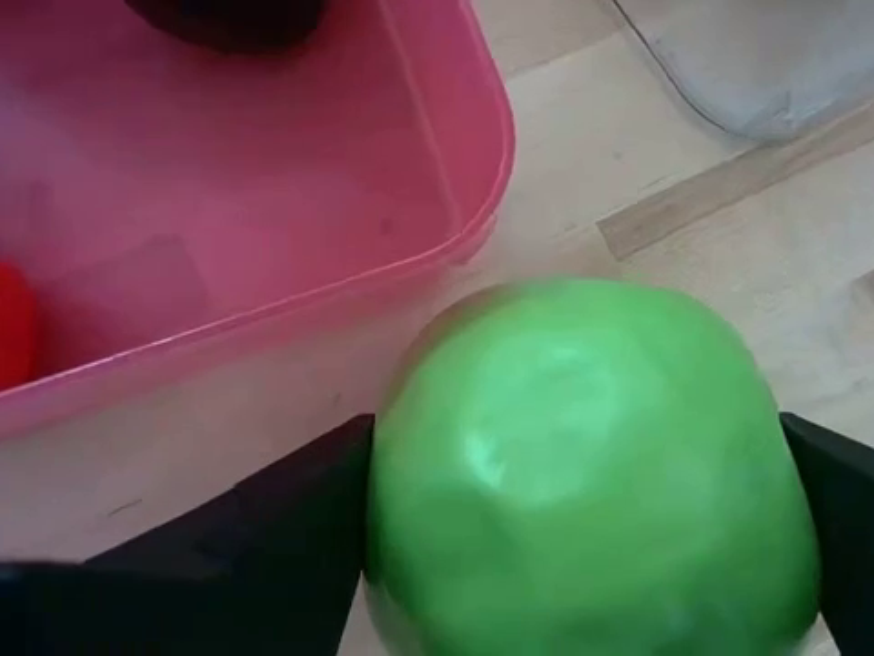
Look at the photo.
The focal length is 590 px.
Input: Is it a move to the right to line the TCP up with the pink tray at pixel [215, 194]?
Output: No.
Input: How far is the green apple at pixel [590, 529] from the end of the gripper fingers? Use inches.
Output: 1.5
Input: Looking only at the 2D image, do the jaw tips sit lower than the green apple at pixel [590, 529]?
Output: No.
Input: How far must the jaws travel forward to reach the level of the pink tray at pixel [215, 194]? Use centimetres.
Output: 5.2
